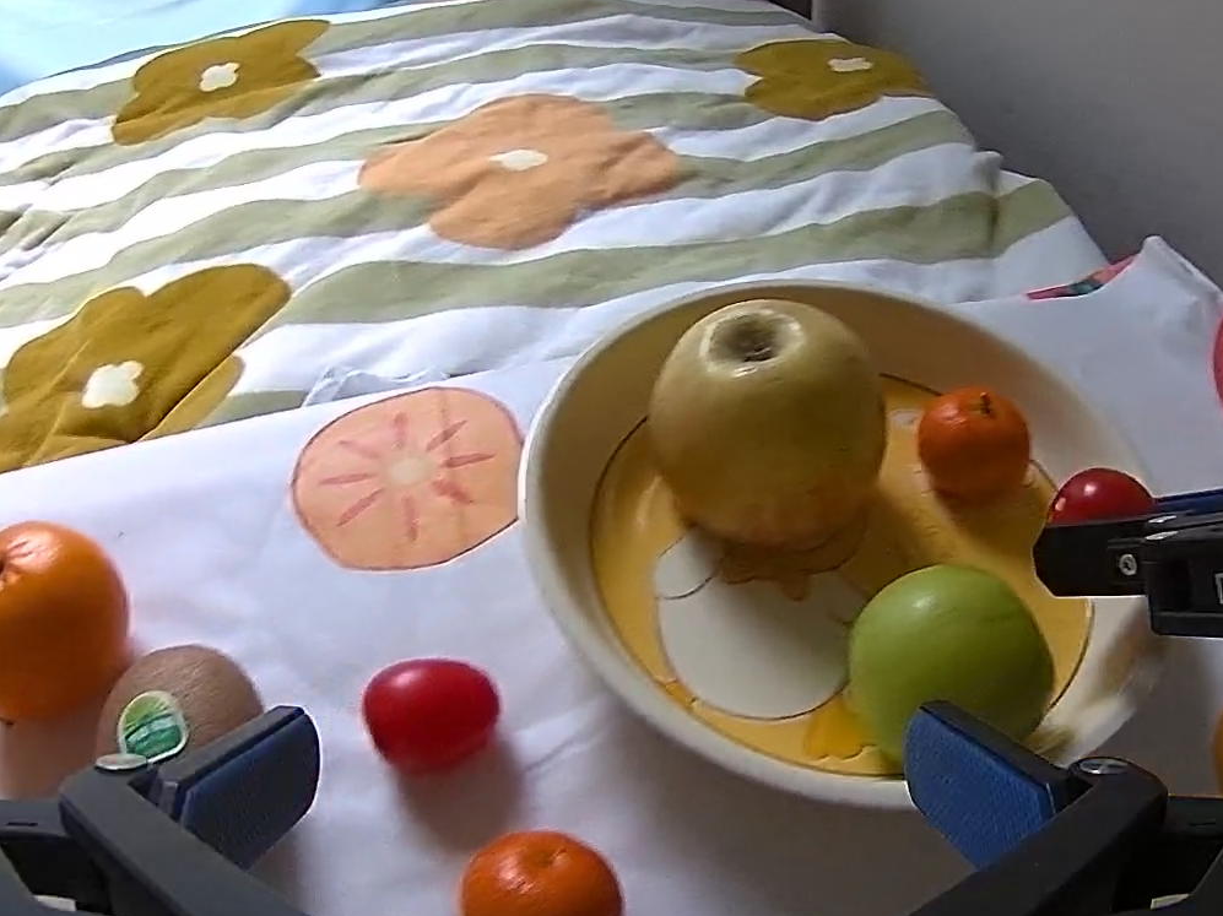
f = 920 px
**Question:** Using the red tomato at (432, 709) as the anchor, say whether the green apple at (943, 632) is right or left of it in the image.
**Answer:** Right

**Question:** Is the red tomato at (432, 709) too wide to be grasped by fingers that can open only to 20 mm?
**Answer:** Yep

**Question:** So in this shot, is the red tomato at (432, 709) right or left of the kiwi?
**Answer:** Right

